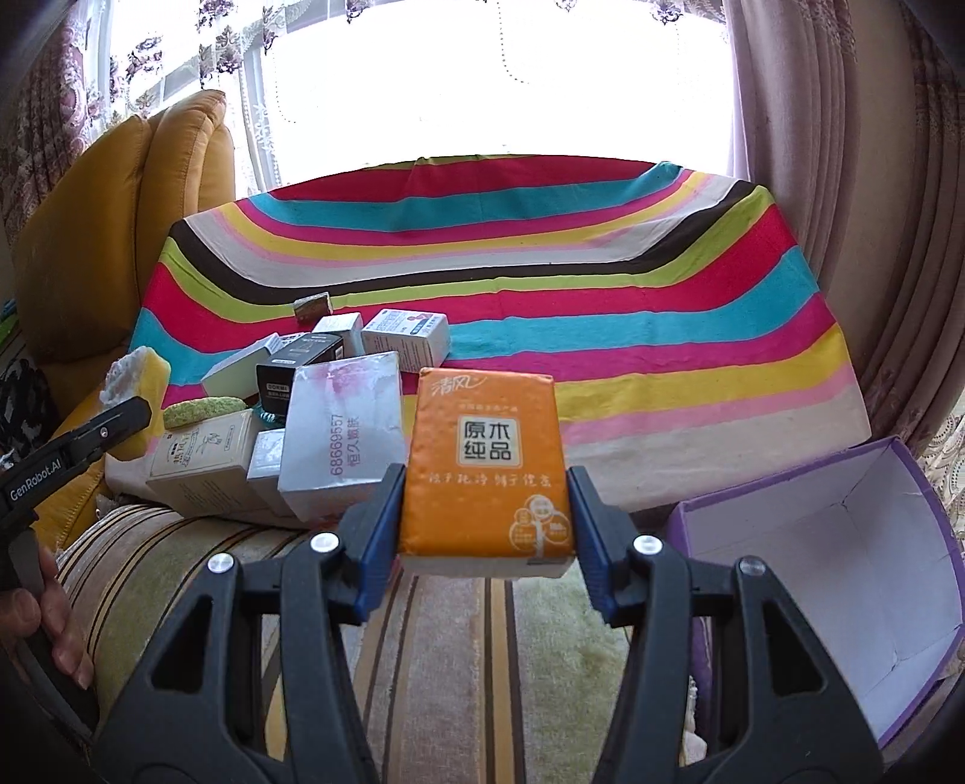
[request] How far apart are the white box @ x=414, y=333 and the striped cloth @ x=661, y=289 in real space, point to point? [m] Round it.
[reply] 0.33 m
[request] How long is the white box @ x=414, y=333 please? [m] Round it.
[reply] 0.08 m
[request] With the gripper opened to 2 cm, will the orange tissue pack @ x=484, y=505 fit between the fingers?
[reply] no
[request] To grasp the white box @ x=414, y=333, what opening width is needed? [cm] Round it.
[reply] 5 cm
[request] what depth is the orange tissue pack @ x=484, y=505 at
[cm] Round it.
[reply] 10 cm
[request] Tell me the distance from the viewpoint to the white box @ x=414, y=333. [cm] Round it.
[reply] 30 cm
